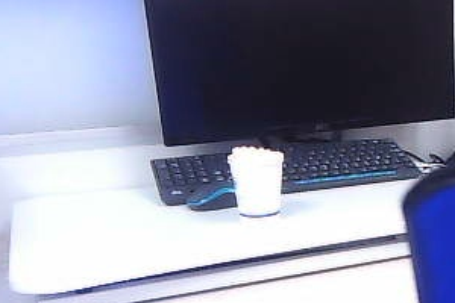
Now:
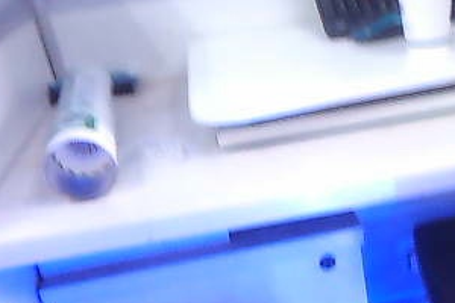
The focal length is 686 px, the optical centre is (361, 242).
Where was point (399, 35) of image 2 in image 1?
[232, 205]
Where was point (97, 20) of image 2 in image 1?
out of view
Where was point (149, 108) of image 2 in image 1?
out of view
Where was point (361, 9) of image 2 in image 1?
[197, 179]
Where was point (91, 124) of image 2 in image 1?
out of view
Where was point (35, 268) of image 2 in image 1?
out of view
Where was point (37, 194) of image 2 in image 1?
out of view
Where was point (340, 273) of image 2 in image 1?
out of view
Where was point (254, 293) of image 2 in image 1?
out of view
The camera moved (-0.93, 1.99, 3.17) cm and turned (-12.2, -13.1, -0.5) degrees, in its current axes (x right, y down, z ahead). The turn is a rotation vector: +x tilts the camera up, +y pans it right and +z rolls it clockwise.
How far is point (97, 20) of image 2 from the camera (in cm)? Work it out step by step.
Same point in image 1: out of view, so can't triangulate
Depth ≈ 114.1 cm
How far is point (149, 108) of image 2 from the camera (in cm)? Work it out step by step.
Same point in image 1: out of view, so can't triangulate
Depth ≈ 101.1 cm
